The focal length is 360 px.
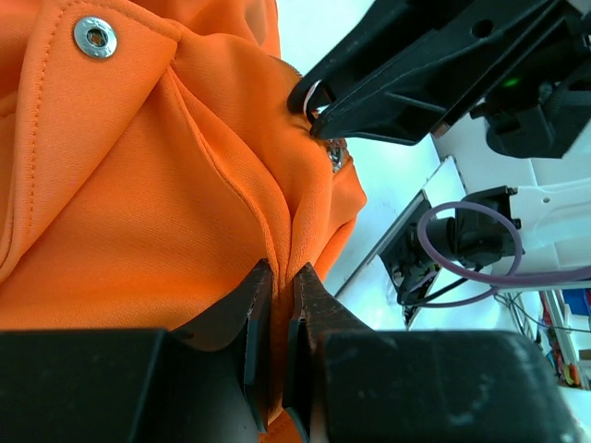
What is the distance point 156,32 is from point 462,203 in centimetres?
41.7

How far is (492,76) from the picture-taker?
7.24 inches

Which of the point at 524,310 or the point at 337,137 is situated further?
the point at 524,310

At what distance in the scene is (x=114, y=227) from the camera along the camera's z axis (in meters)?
0.149

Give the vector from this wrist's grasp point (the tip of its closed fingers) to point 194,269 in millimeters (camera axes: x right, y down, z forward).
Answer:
(-38, 2, 2)

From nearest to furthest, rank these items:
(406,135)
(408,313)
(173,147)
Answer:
(173,147) < (406,135) < (408,313)

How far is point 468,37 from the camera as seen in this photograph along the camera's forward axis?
15.3 cm

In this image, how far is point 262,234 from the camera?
145mm

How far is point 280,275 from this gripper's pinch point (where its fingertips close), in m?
0.011

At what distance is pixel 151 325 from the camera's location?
137 mm

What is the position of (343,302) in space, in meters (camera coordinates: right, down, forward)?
(0.050, 0.082, 0.393)

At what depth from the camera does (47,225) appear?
0.449 ft

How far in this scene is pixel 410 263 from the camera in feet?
1.658

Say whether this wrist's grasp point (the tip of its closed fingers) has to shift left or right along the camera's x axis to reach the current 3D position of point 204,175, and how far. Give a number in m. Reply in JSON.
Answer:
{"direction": "left", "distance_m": 0.035}

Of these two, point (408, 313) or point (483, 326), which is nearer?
point (408, 313)

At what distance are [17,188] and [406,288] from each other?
0.449m

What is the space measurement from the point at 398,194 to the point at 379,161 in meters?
0.063

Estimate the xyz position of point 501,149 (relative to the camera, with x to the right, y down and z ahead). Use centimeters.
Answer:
(16.2, -6.2, 28.5)

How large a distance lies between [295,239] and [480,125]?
2.201ft

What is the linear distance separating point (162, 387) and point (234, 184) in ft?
0.401

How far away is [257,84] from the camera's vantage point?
17.2 centimetres

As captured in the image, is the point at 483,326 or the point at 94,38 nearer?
the point at 94,38

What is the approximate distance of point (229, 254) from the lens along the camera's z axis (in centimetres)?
15.4

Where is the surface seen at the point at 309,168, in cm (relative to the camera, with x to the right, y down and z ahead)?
(0.5, -2.5, 15.5)

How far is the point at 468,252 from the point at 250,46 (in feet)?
1.272

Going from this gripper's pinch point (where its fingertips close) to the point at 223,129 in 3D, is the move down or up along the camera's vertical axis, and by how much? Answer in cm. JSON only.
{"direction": "up", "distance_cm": 6.0}

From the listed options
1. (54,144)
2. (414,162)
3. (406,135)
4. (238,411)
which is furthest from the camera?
(414,162)
